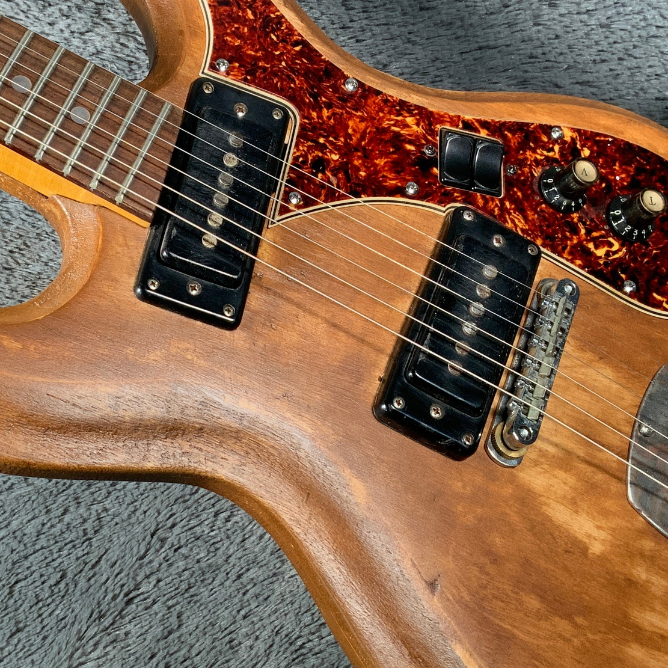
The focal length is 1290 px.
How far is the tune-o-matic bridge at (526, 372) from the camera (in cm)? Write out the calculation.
Endpoints: (563, 278), (504, 465)
Actual span: about 8.4 cm
Span in pixels = sqrt((563 - 504)^2 + (465 - 278)^2) = 196 px
Depth = focal length * actual span / span in pixels = 1290 * 8.4 / 196 = 55.3 cm
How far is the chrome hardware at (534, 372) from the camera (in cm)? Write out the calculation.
Endpoints: (562, 279), (504, 465)
Actual span: about 8.3 cm
Span in pixels = sqrt((562 - 504)^2 + (465 - 279)^2) = 195 px
Depth = focal length * actual span / span in pixels = 1290 * 8.3 / 195 = 54.9 cm
